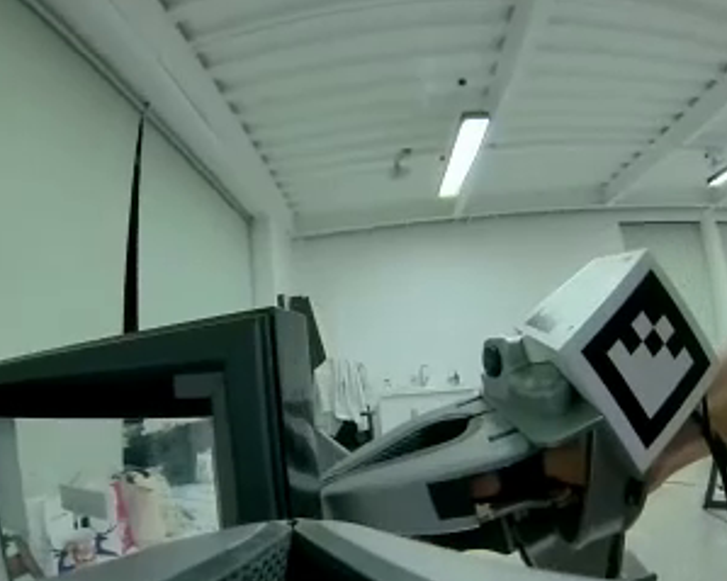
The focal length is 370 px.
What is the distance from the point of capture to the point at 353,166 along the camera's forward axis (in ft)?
11.956

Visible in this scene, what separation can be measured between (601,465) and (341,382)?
3084 mm

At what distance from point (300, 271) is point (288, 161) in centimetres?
156.0

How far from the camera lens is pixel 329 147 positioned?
3.263m

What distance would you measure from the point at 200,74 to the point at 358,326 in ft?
10.231

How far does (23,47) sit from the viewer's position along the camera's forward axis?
95.3cm

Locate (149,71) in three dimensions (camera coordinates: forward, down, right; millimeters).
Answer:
(1637, -1218, -1077)

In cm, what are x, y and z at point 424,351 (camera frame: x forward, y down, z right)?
(431.0, 70.3, 72.4)

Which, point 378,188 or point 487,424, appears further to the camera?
point 378,188

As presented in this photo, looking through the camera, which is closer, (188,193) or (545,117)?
(188,193)

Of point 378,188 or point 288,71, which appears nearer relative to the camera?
point 288,71

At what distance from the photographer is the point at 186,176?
2.372m

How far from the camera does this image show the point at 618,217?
468.1 cm

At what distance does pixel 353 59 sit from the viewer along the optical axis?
2.273m

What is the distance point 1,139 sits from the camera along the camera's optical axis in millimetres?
883

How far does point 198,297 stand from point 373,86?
1.960 metres

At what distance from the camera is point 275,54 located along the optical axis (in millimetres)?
2115
